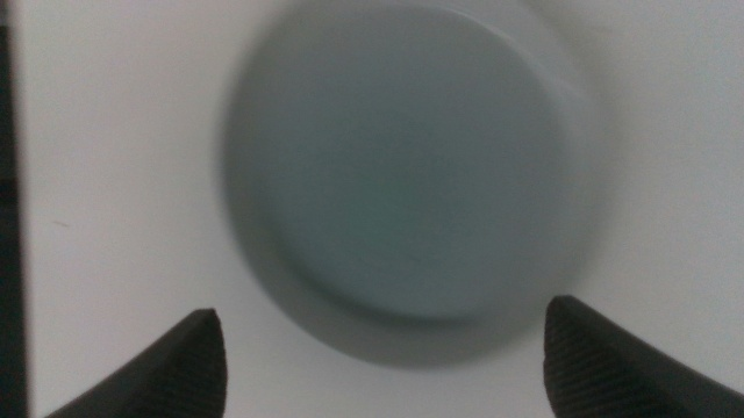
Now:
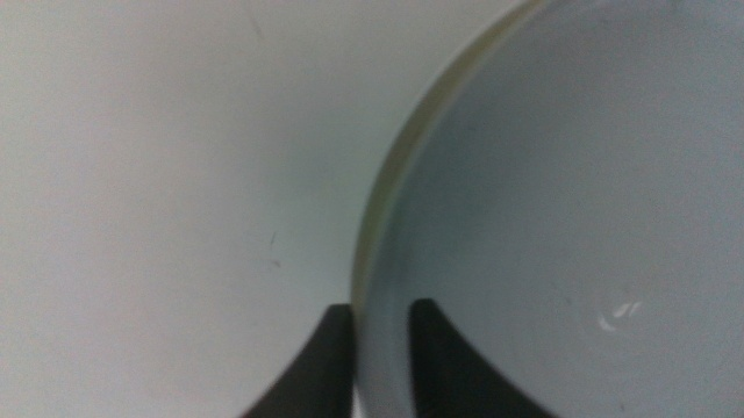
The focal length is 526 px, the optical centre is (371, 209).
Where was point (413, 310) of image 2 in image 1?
on the gripper
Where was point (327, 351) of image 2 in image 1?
on the gripper
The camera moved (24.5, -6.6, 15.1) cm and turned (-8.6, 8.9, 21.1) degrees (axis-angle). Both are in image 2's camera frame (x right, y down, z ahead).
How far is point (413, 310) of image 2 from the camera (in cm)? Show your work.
In image 1: it moves with the camera, so can't triangulate
Depth ~ 11.2 cm
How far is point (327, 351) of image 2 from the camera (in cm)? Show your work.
In image 1: it moves with the camera, so can't triangulate
Depth ~ 9.3 cm
